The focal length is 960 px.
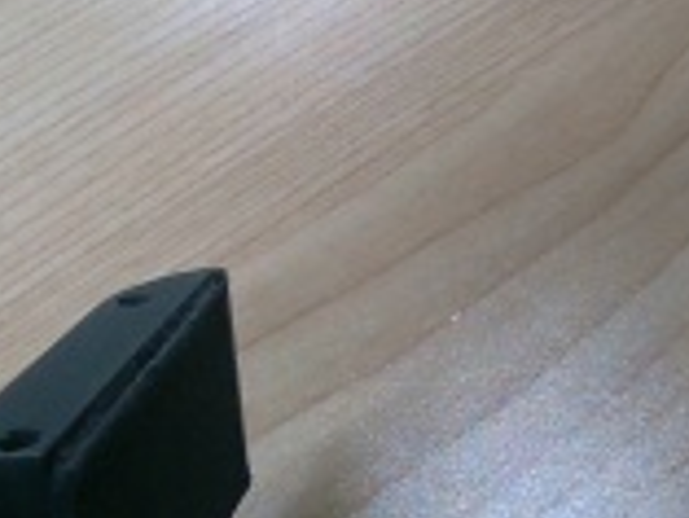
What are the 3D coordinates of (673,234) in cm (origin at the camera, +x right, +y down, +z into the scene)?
(4.2, -0.3, 11.7)

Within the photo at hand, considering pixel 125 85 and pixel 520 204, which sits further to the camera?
pixel 125 85

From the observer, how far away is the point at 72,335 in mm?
89

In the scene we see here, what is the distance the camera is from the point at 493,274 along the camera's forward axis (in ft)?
0.400

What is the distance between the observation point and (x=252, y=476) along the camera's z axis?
116 mm

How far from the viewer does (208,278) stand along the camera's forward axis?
0.324 ft

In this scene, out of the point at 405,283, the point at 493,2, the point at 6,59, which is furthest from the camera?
the point at 6,59

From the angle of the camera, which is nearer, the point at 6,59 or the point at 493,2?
the point at 493,2

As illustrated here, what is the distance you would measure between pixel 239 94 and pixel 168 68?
0.014 m

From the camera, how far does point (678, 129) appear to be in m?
0.126

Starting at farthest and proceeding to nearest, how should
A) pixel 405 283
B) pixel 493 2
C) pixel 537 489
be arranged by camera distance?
pixel 493 2
pixel 405 283
pixel 537 489

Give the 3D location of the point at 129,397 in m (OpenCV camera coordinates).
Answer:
(-0.017, 0.011, 0.080)

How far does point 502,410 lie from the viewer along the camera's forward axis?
11.1cm

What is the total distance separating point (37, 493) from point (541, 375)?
6.1 cm

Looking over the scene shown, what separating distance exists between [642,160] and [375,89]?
0.042 meters

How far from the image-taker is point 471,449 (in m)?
0.110

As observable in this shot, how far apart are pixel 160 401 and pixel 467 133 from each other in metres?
0.068

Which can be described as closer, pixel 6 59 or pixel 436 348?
pixel 436 348

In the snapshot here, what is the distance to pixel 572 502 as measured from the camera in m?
0.102

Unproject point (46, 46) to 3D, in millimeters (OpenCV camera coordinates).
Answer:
(-47, -34, 171)

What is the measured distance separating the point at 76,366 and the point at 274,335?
4.5cm

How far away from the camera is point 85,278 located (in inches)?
5.54
